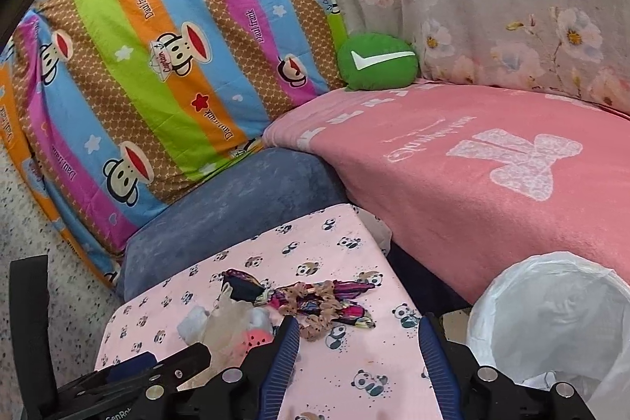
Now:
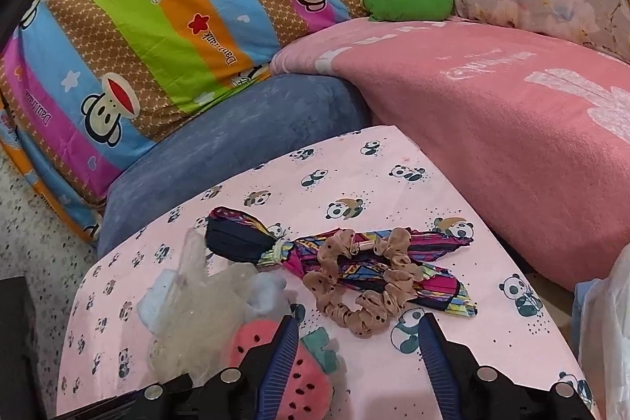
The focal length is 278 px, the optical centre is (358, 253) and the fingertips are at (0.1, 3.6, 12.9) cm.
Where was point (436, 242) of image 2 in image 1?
[354, 287]
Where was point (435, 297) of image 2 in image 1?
[348, 318]
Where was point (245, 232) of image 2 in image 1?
[246, 284]
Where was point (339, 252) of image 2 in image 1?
[296, 294]
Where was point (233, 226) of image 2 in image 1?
[239, 281]
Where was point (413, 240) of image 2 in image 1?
[338, 286]
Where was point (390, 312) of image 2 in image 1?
[323, 326]
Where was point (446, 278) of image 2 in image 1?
[356, 307]
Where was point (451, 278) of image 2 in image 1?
[359, 307]
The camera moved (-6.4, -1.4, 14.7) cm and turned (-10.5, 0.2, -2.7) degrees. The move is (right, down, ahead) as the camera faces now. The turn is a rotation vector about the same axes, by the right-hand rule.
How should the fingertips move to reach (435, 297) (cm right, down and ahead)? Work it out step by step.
Match in image 1: (348, 318)
Lens distortion: small
Without the rotation = (348, 318) rotated by (10.5, -0.2, 2.7) degrees = (345, 265)
Disparity in x = 345 - 435 = -90 px
Pixels from centre = 345 - 358 = -13 px
Depth = (focal length × move right - pixels from centre × move ahead) / disparity = (278 × (-6.4) - (-13) × 14.7) / (-90) = (-1779.2 - (-191.1)) / (-90) = -1588.1 / (-90) = 17.6 cm
Right of the camera ≈ 5.1 cm
Down from the camera ≈ 2.9 cm
From the fingertips = (right, down, depth) - fingertips = (5.1, 2.9, 17.6) - (0.1, 3.6, 12.9) = (5.0, -0.7, 4.7) cm
Is that point where the fingertips would close? no
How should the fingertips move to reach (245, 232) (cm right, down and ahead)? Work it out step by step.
Match in image 1: (246, 284)
Lens distortion: small
Without the rotation = (246, 284) rotated by (10.5, -0.2, 2.7) degrees = (245, 228)
Disparity in y = 228 - 232 = -4 px, too small to triangulate
Estimated depth ≈ 21.6 cm
Right of the camera ≈ -9.4 cm
Down from the camera ≈ -1.8 cm
From the fingertips = (right, down, depth) - fingertips = (-9.4, -1.8, 21.6) - (0.1, 3.6, 12.9) = (-9.5, -5.4, 8.7) cm
Is that point where the fingertips would close? no
